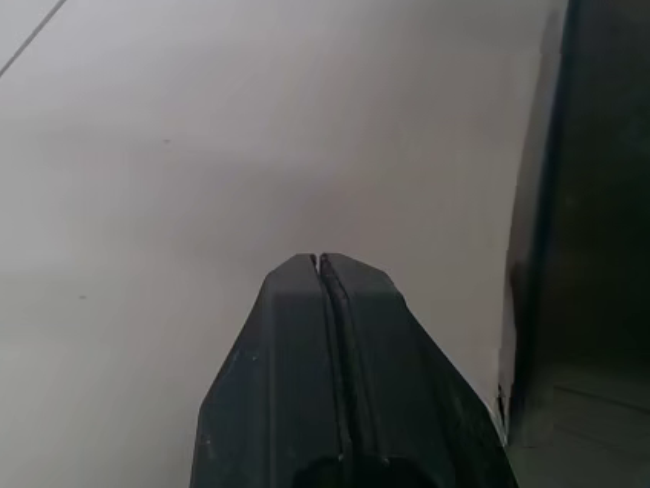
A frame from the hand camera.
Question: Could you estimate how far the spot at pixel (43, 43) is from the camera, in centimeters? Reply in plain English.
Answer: The range from the camera to the spot at pixel (43, 43) is 20.1 cm.

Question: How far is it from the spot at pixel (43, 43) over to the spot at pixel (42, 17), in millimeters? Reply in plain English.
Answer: The estimated distance from the spot at pixel (42, 17) to the spot at pixel (43, 43) is 15 mm.

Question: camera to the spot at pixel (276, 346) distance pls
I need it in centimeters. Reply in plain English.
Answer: The estimated depth of the spot at pixel (276, 346) from the camera is 6.8 cm.

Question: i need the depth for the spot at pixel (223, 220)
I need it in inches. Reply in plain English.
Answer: The estimated depth of the spot at pixel (223, 220) from the camera is 6.3 in.

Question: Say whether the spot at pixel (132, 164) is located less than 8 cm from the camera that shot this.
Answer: No.

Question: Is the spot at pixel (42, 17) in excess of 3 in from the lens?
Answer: Yes.

